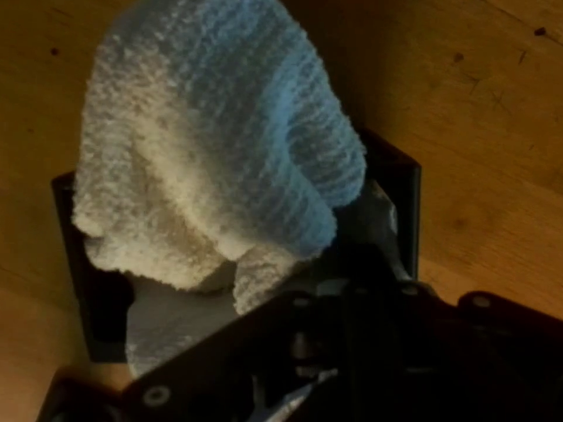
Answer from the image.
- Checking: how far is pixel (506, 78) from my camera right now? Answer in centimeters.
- ~25.9 centimeters
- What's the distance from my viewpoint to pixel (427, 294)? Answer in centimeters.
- ~12.8 centimeters
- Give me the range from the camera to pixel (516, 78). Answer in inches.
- ~10.2 inches
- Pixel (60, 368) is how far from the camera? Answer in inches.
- ~13.6 inches
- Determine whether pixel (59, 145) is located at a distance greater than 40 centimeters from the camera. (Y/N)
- N
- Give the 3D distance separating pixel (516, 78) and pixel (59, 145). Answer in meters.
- ~0.294 meters
